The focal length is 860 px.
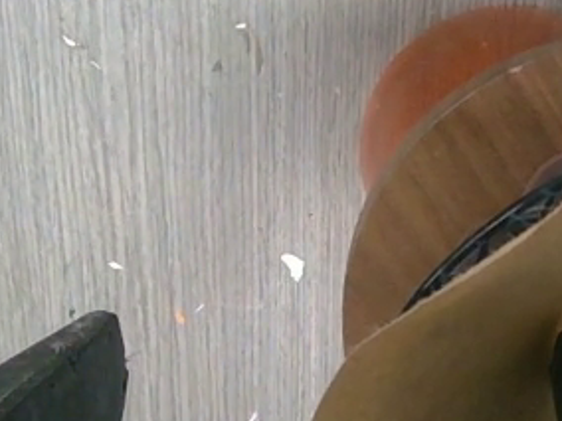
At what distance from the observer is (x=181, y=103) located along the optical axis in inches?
11.33

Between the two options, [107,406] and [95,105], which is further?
[95,105]

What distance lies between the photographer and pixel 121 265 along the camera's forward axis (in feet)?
1.008

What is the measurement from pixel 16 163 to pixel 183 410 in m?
0.107

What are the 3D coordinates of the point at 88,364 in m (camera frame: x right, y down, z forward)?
(-0.029, 0.024, 0.133)

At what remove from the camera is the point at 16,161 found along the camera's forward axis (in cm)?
30.0

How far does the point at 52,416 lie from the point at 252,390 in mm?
203

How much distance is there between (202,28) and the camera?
28.0cm

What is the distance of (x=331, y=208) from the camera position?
0.959 feet

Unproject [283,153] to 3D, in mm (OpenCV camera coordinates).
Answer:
(2, -19, 289)

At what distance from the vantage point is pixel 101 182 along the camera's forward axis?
0.980 ft

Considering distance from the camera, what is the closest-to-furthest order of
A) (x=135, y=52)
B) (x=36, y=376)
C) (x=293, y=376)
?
(x=36, y=376), (x=135, y=52), (x=293, y=376)

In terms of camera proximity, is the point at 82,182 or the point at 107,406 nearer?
the point at 107,406

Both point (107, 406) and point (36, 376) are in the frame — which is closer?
point (36, 376)

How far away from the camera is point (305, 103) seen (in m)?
0.283

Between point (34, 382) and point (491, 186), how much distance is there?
7.6cm

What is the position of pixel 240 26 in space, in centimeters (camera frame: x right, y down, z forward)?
(-1.2, -5.9, 27.8)

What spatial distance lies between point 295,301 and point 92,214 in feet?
0.252

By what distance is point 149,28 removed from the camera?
0.282 m

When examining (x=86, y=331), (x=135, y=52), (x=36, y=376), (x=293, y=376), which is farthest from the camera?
(x=293, y=376)

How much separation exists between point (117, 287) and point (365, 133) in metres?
0.104

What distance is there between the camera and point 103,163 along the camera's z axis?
11.68 inches
